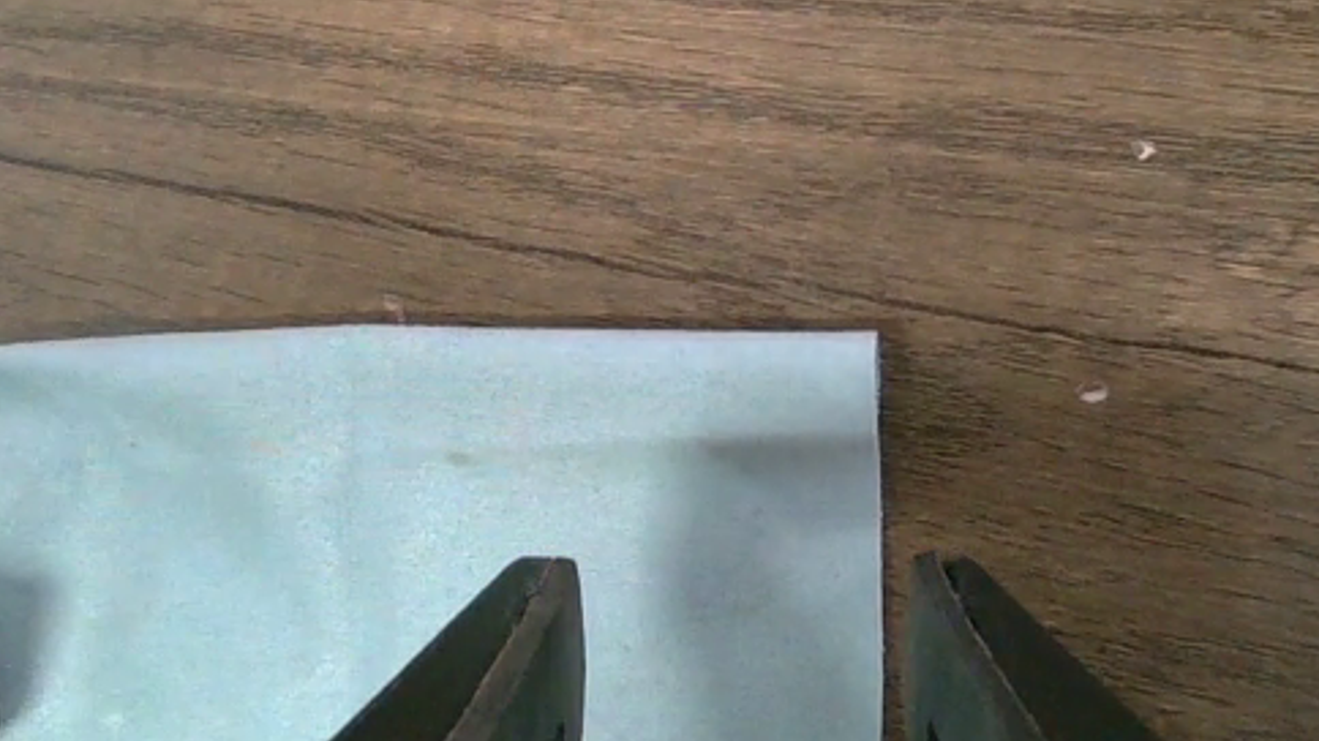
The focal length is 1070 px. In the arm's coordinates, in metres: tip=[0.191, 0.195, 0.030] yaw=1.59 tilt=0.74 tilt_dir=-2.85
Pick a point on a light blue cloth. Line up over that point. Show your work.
Light blue cloth: at (200, 538)
Spot straight below the gripper: (785, 610)
Gap right in the picture ≈ -0.073 m
Gap up in the picture ≈ 0.006 m
Picture right, in the arm's axes = (cos(yaw), sin(yaw)) = (cos(1.59), sin(1.59)) = (-0.019, 1.000)
Picture up, in the arm's axes = (-sin(yaw), cos(yaw)) = (-1.000, -0.019)
Move = gap right × picture right + gap up × picture up = -0.073 × (-0.019, 1.000) + 0.006 × (-1.000, -0.019) = (-0.005, -0.073) m
Target = tip + move = (0.191, 0.195) + (-0.005, -0.073) = (0.186, 0.122) m
Distance to move = √((-0.005)² + (-0.073)²) = 0.073 m
Already lined up (within 0.02 m)? 0.073 ≥ 0.02, so no
